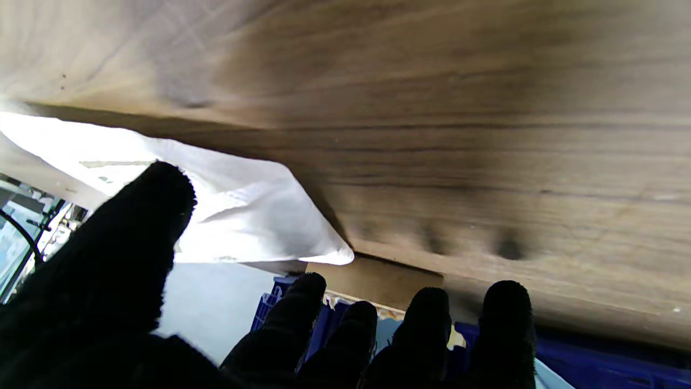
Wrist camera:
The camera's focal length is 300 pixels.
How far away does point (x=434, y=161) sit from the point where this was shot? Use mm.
91 millimetres.
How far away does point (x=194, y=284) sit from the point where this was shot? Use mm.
895 millimetres.
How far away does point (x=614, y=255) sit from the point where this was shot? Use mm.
107 millimetres.
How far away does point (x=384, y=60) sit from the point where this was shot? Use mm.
63 millimetres.
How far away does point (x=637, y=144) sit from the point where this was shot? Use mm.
61 millimetres.
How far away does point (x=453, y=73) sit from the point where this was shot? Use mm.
61 millimetres.
